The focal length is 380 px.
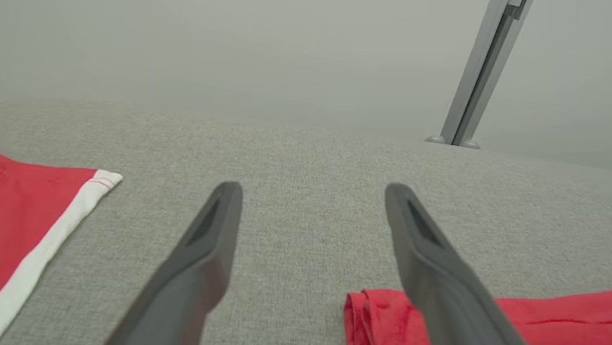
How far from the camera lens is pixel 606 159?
722mm

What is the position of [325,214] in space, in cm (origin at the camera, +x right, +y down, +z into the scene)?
(1.4, 3.0, 26.8)

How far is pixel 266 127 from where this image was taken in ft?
1.262

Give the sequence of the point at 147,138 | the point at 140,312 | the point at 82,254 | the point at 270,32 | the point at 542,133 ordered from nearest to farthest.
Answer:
the point at 140,312
the point at 82,254
the point at 147,138
the point at 270,32
the point at 542,133

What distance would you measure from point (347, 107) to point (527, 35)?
1.063 feet

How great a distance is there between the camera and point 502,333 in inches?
2.39

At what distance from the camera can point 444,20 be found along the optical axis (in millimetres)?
599

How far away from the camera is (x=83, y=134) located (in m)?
0.335

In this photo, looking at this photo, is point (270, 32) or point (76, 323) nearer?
point (76, 323)

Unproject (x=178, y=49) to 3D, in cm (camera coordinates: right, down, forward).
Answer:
(-21.7, -21.0, 65.3)

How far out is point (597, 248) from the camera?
0.270 m

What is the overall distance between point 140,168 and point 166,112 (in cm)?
11.9

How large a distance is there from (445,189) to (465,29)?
408 millimetres

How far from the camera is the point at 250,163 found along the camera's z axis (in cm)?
31.6

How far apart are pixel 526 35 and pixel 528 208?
0.435m

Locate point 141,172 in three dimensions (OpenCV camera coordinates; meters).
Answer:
(-0.123, 0.000, 0.290)

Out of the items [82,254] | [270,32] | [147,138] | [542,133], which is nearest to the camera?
[82,254]

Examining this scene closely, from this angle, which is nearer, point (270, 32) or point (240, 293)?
point (240, 293)

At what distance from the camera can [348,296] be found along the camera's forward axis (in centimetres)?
20.0

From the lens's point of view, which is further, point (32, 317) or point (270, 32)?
point (270, 32)

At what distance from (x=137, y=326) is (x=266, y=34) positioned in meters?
0.621

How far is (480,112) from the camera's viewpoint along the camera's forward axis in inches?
26.87

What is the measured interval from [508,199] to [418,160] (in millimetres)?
85
